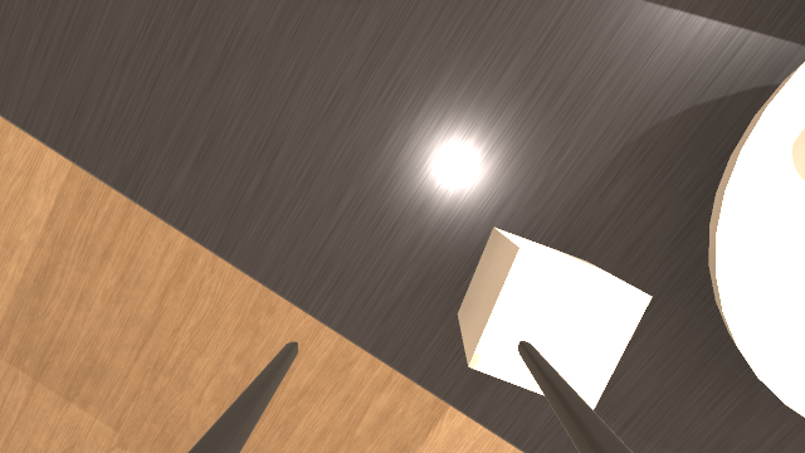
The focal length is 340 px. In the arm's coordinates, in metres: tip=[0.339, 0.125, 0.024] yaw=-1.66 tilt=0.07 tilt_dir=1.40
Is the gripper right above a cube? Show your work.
Cube: at (547, 315)
Spot straight below the gripper: (415, 286)
Gap right in the picture ≈ 0.045 m
Gap up in the picture ≈ 0.006 m, ignoring height (the point only appears below the landing spot because of the viewpoint)
Picture right, in the arm's axes = (cos(yaw), sin(yaw)) = (cos(-1.66), sin(-1.66)) = (-0.089, -0.996)
Picture up, in the arm's axes = (-sin(yaw), cos(yaw)) = (0.996, -0.089)
Move = gap right × picture right + gap up × picture up = 0.045 × (-0.089, -0.996) + 0.006 × (0.996, -0.089) = (0.002, -0.045) m
Target = tip + move = (0.339, 0.125) + (0.002, -0.045) = (0.341, 0.080) m
Distance to move = √(0.002² + (-0.045)²) = 0.045 m
Lined up (within 0.02 m)? 0.045 ≥ 0.02, so no
